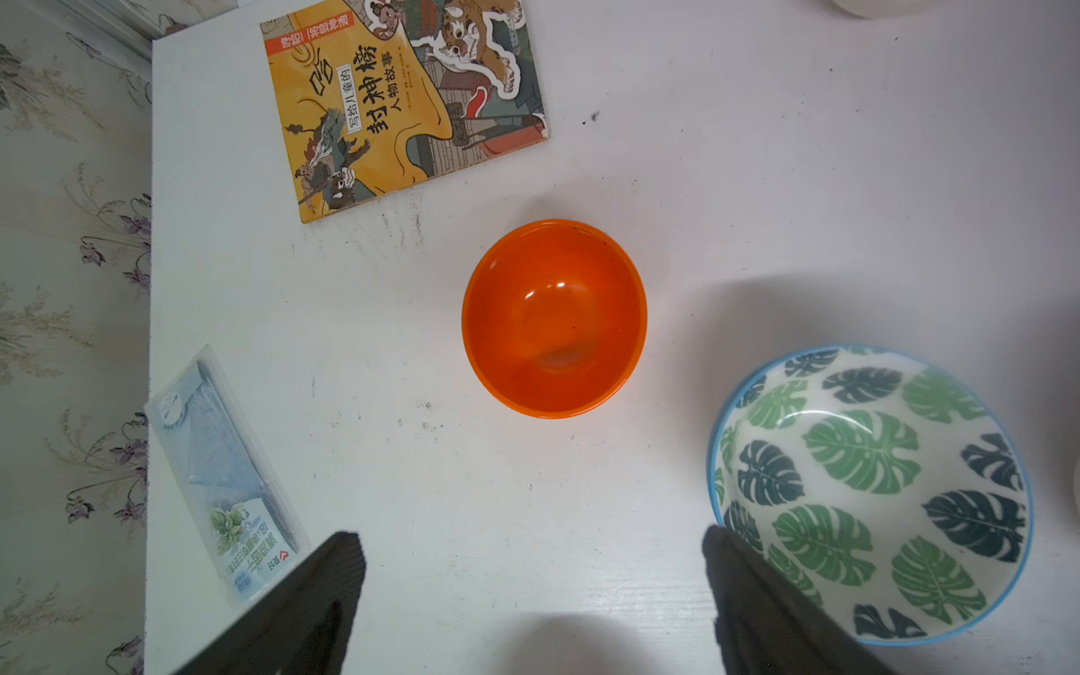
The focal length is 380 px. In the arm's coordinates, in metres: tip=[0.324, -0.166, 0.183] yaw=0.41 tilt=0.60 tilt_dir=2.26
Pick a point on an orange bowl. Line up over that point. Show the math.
Orange bowl: pixel (553, 313)
Going straight down, the gripper lands at: (581, 435)
Gap right in the picture: about -0.018 m
Gap up in the picture: about 0.082 m
Picture right, in the arm's axes = (cos(yaw), sin(yaw)) = (cos(0.41), sin(0.41)) = (0.917, 0.399)
Picture up, in the arm's axes = (-sin(yaw), cos(yaw)) = (-0.399, 0.917)
Move = gap right * picture right + gap up * picture up = -0.018 * (0.917, 0.399) + 0.082 * (-0.399, 0.917) = (-0.049, 0.068) m
New position = tip + move = (0.324, -0.166) + (-0.049, 0.068) = (0.275, -0.098) m
Length of the move = sqrt((-0.049)^2 + 0.068^2) = 0.084 m
Lined up before moving (within 0.02 m)? 0.084 >= 0.02, so no
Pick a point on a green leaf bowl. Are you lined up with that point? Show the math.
Green leaf bowl: pixel (868, 479)
Going straight down, the gripper lands at: (581, 435)
Gap right in the picture: about 0.157 m
Gap up in the picture: about -0.014 m
Picture right, in the arm's axes = (cos(yaw), sin(yaw)) = (cos(0.41), sin(0.41)) = (0.917, 0.399)
Picture up, in the arm's axes = (-sin(yaw), cos(yaw)) = (-0.399, 0.917)
Move = gap right * picture right + gap up * picture up = 0.157 * (0.917, 0.399) + (-0.014) * (-0.399, 0.917) = (0.150, 0.050) m
New position = tip + move = (0.324, -0.166) + (0.150, 0.050) = (0.474, -0.116) m
Length of the move = sqrt(0.150^2 + 0.050^2) = 0.158 m
Lined up (within 0.02 m)? 0.158 >= 0.02, so no
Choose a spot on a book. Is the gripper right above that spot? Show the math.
Book: pixel (406, 90)
Going straight down, the gripper lands at: (581, 435)
Gap right in the picture: about -0.140 m
Gap up in the picture: about 0.264 m
Picture right, in the arm's axes = (cos(yaw), sin(yaw)) = (cos(0.41), sin(0.41)) = (0.917, 0.399)
Picture up, in the arm's axes = (-sin(yaw), cos(yaw)) = (-0.399, 0.917)
Move = gap right * picture right + gap up * picture up = -0.140 * (0.917, 0.399) + 0.264 * (-0.399, 0.917) = (-0.234, 0.186) m
New position = tip + move = (0.324, -0.166) + (-0.234, 0.186) = (0.090, 0.020) m
Length of the move = sqrt((-0.234)^2 + 0.186^2) = 0.299 m
Lined up (within 0.02 m)? 0.299 >= 0.02, so no
